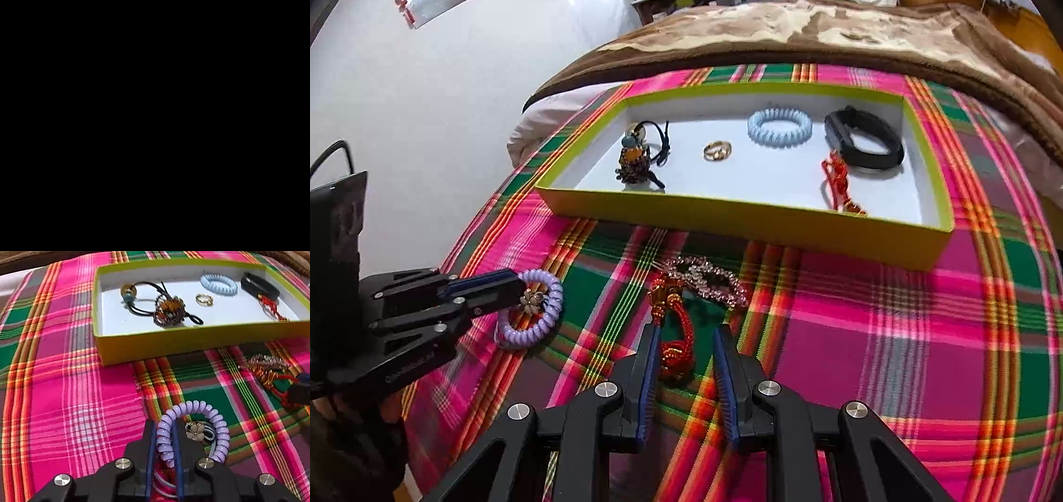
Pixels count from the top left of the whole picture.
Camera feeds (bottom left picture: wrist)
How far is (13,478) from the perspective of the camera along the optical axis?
0.353 feet

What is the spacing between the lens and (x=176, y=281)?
256 millimetres

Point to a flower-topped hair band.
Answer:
(194,430)

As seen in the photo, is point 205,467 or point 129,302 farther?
point 129,302

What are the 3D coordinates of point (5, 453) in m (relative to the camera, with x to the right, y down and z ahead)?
(-0.121, 0.062, 0.118)

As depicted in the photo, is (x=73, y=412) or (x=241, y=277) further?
(x=241, y=277)

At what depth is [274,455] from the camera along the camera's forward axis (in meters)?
0.126

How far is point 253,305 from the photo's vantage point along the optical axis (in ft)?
0.765

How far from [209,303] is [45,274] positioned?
0.289 meters

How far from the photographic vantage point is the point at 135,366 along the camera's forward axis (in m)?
0.171

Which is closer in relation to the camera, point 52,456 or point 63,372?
point 52,456

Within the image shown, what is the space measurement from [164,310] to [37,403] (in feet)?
0.473

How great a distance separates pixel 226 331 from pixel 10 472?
0.708 ft

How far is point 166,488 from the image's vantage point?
114 mm

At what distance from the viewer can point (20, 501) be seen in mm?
98

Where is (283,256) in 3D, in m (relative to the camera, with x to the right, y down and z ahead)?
(0.442, -0.417, 0.485)

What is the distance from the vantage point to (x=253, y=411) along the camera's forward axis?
148mm

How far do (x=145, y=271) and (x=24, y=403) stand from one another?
22.0 cm
